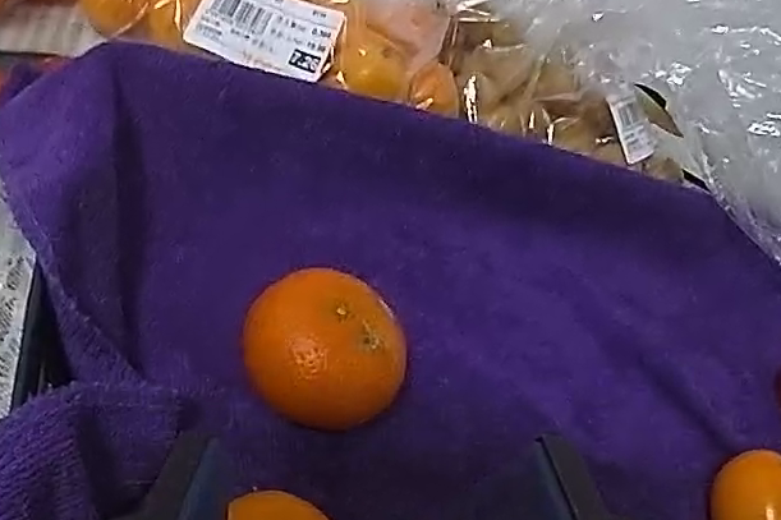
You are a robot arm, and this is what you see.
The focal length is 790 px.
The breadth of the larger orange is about 4.0cm.
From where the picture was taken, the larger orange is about 18.4cm away.
